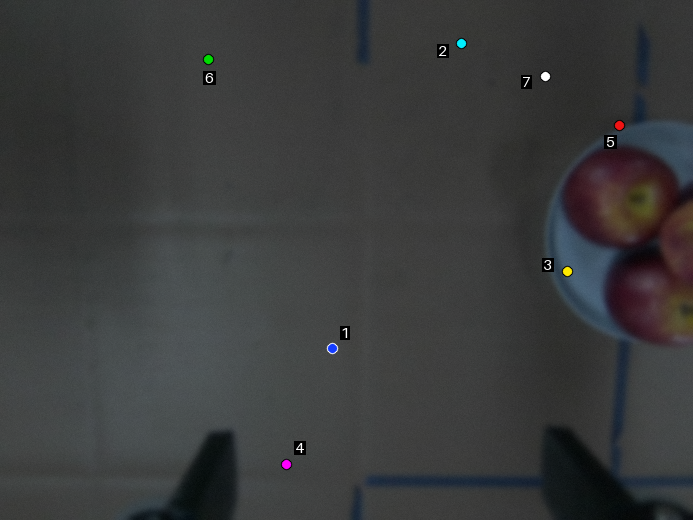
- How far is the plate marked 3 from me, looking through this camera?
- 42.9cm.
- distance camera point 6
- 41.6cm.
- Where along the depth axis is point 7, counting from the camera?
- 41.9cm.
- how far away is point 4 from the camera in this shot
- 45.7cm.
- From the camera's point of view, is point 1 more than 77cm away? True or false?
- False.
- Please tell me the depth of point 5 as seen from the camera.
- 42.4cm.
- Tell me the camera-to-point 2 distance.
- 41.6cm.
